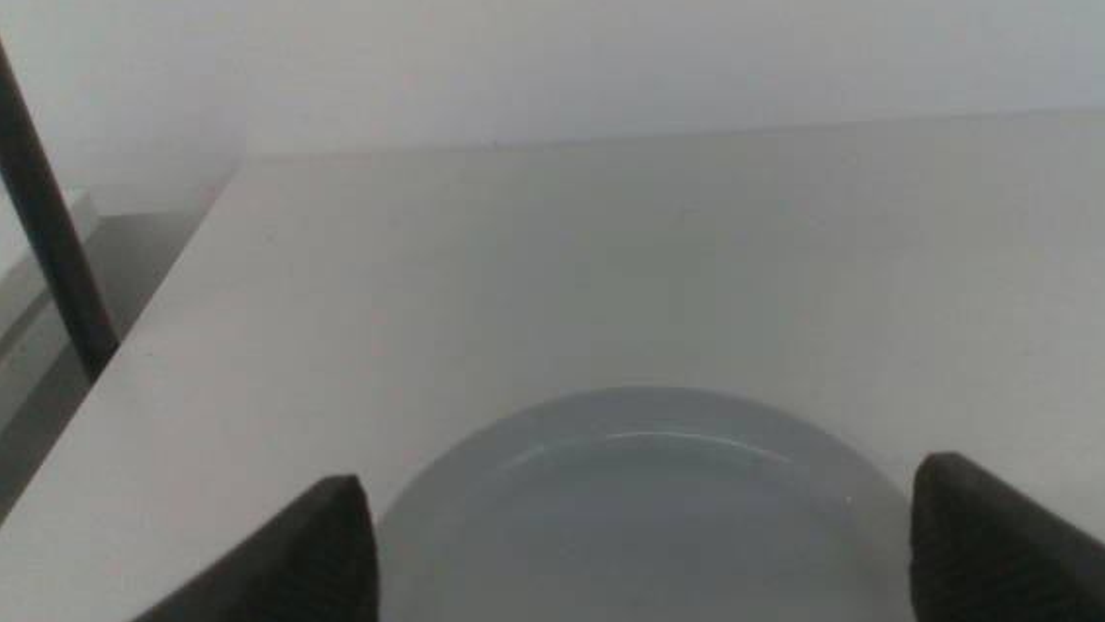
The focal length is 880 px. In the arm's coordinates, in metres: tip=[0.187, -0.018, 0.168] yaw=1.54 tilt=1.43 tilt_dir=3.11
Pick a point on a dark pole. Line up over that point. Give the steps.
Dark pole: pixel (45, 206)
Where the gripper would land: below the picture
Offset right in the picture ≈ -0.261 m
Offset up in the picture ≈ 0.281 m
Picture right, in the arm's axes = (cos(yaw), sin(yaw)) = (cos(1.54), sin(1.54)) = (0.031, 1.000)
Picture up, in the arm's axes = (-sin(yaw), cos(yaw)) = (-1.000, 0.031)
Move = offset right × picture right + offset up × picture up = -0.261 × (0.031, 1.000) + 0.281 × (-1.000, 0.031) = (-0.289, -0.252) m
Target = tip + move = (0.187, -0.018) + (-0.289, -0.252) = (-0.102, -0.270) m
Distance to move = √((-0.289)² + (-0.252)²) = 0.383 m
Lined up before the move (within 0.02 m)? 0.383 ≥ 0.02, so no
